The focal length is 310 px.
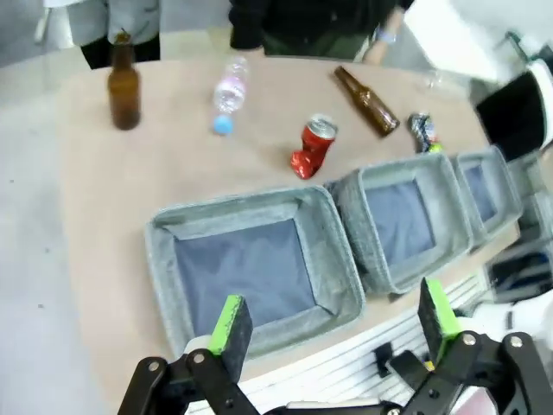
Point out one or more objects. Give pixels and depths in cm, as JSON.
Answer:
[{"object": "black can", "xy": [422, 132], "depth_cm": 70.3}, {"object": "red can", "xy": [311, 147], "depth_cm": 49.2}]

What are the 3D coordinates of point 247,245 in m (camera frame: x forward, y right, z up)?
(0.494, -0.046, -0.052)

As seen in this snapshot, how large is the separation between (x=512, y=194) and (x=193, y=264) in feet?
2.916

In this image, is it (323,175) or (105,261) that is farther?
(323,175)

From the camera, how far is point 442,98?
0.847 meters

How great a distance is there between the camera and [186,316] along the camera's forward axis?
41.6 cm

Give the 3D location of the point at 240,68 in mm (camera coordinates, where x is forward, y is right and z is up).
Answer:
(565, -70, 279)

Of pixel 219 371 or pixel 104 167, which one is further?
pixel 104 167

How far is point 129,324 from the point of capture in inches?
15.82

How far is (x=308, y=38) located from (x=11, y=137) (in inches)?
54.50

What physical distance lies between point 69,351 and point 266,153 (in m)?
1.079

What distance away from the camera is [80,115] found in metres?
0.456

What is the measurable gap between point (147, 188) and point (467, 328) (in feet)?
1.551

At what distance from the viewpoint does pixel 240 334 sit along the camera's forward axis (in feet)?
0.400

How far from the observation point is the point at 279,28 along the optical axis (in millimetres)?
688

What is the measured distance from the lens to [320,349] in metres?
0.492

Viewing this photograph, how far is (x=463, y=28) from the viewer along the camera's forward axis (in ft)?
3.879

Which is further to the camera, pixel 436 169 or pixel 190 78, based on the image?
pixel 436 169
